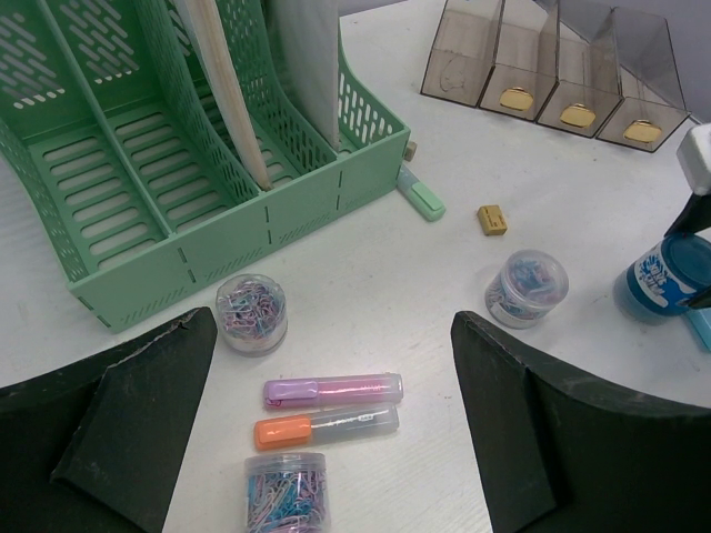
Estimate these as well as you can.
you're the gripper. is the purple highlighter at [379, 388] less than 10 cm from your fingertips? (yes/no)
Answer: no
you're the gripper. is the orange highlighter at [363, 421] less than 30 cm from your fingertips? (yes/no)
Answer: yes
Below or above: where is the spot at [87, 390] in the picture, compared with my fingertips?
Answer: below
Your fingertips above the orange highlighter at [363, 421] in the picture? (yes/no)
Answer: yes
